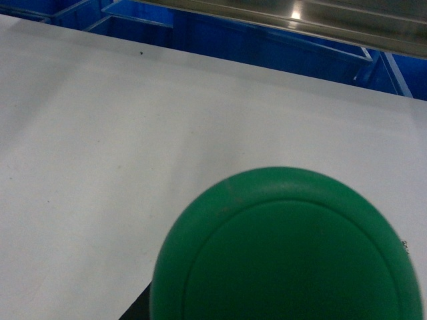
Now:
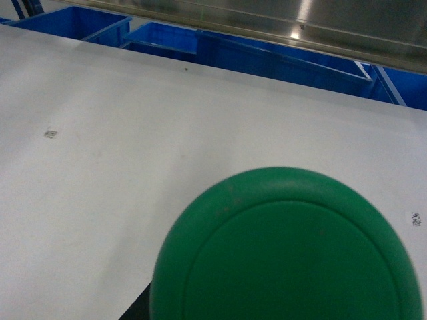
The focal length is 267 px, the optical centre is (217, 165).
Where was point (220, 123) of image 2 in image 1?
[171, 122]
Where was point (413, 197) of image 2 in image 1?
[402, 219]
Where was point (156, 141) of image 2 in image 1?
[88, 147]
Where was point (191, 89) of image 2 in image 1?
[142, 78]
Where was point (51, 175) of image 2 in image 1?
out of view
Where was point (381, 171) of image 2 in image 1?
[366, 184]
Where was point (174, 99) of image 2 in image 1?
[119, 91]
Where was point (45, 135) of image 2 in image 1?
out of view
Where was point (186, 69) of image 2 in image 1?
[141, 52]
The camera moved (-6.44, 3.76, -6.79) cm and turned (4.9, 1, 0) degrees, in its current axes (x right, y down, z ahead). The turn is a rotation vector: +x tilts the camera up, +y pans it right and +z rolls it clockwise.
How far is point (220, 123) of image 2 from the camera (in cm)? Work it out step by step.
Same point in image 1: (171, 122)
Lens distortion: small
Without the rotation = (171, 122) rotated by (-4.9, -1, 0) degrees = (167, 145)
Shift in x = 167 − 220 = -53 px
Pixels from centre = 167 − 217 = -50 px
Depth = (focal length × move right − pixels from centre × move ahead) ÷ shift = (267 × (-6.44) − (-50) × (-6.79)) ÷ (-53) = (-1719.48 − 339.5) ÷ (-53) = -2058.98 ÷ (-53) = 38.8 cm
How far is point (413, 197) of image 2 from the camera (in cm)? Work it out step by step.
Same point in image 1: (402, 219)
Lens distortion: small
Without the rotation = (402, 219) rotated by (-4.9, -1, 0) degrees = (399, 242)
Shift in y = 242 − 197 = 45 px
Pixels from centre = 242 − 165 = 77 px
Depth = (focal length × move down − pixels from centre × move ahead) ÷ shift = (267 × 3.76 − 77 × (-6.79)) ÷ 45 = (1003.92 − (-522.83)) ÷ 45 = 1526.75 ÷ 45 = 33.9 cm
